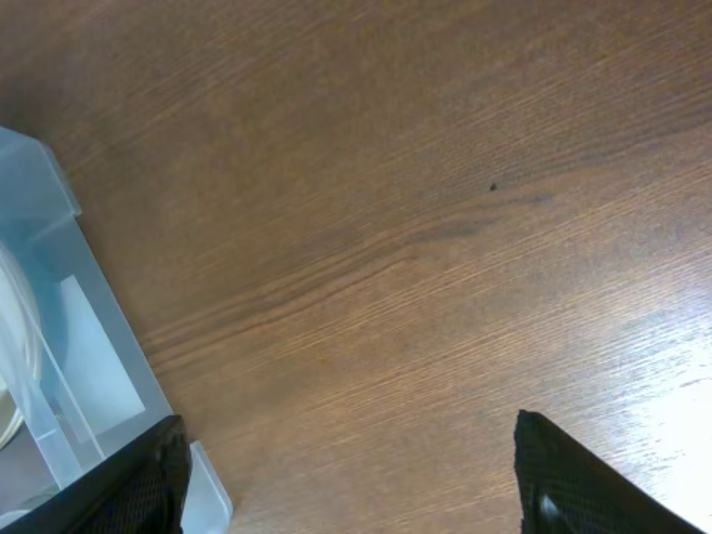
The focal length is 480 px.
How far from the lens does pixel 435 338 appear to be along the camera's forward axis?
343mm

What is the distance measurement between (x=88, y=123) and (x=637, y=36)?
15.54 inches

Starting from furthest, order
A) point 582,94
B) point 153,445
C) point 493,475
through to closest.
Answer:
1. point 493,475
2. point 582,94
3. point 153,445

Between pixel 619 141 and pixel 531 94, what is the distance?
0.064m

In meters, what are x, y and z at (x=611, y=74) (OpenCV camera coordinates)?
(0.165, -0.124, 0.313)

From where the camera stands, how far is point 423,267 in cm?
34.0

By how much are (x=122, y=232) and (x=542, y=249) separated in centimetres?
31.2

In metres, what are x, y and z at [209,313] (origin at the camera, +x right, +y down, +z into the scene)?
(-0.112, 0.036, 0.366)

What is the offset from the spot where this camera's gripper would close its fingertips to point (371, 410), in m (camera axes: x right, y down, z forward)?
(0.014, 0.071, 0.259)

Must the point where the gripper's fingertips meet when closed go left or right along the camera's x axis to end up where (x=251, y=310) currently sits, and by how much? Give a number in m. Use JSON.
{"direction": "left", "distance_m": 0.076}

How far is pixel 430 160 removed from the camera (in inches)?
13.13

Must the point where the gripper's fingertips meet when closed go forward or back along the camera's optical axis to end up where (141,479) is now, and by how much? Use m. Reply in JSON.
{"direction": "back", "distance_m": 0.021}

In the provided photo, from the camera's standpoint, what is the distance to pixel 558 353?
1.089 feet

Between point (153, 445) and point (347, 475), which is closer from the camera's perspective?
point (153, 445)

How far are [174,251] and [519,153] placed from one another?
0.856ft

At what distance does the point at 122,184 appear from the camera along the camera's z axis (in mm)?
368

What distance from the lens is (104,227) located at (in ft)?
1.223

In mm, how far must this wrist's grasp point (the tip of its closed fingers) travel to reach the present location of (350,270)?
255

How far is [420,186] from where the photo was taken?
0.336m

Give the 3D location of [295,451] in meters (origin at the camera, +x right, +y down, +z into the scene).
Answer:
(-0.046, 0.141, 0.365)

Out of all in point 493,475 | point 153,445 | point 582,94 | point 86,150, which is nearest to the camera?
point 153,445

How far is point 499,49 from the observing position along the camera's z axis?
0.321 m

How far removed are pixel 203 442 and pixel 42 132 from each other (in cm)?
27.9

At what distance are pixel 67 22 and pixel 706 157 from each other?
1.529ft

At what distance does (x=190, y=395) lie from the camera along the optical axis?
37.4 centimetres

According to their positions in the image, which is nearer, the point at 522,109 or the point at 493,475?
the point at 522,109

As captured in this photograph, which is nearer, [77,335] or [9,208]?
[9,208]
